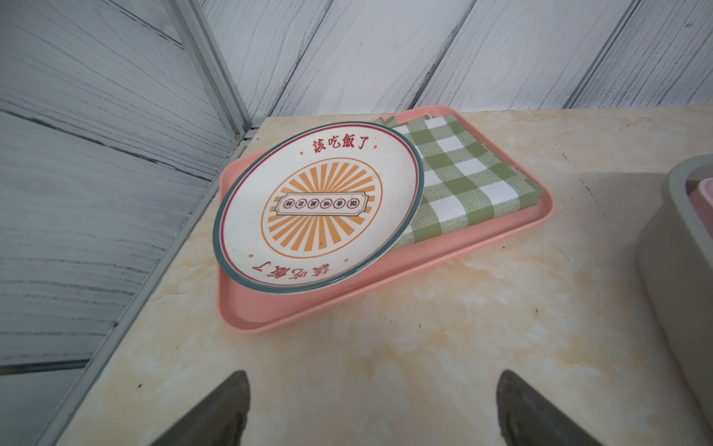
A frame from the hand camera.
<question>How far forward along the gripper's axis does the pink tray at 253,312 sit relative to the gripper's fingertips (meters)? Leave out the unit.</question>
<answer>0.085</answer>
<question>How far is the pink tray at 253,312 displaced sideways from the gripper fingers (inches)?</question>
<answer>left by 3.4</answer>
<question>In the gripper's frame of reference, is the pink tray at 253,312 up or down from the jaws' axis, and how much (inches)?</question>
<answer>down by 2.0</answer>
